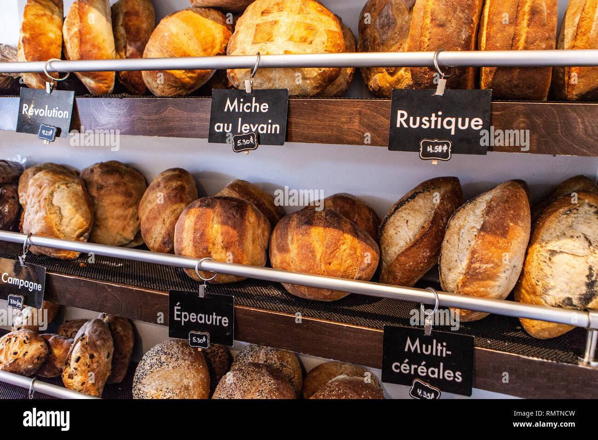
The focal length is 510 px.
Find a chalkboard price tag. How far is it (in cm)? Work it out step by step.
Position in the image: (428, 360)
Endpoints: (382, 350), (472, 371)
Span in the image = √((472 - 382)² + (371 - 350)²) = 92 px
Real span ≈ 14.2 cm
Depth = focal length · real span / span in the image = 510 · 14.2 / 92 = 78.7 cm
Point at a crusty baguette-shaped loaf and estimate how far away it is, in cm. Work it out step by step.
Position in the image: (486, 246)
Endpoints: (458, 316), (512, 181)
Span in the image = √((512 - 458)² + (316 - 181)²) = 145 px
Real span ≈ 22.8 cm
Depth = focal length · real span / span in the image = 510 · 22.8 / 145 = 80.2 cm
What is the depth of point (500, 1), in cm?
71.6
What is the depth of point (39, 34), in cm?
105.4
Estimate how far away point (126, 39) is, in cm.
111.4
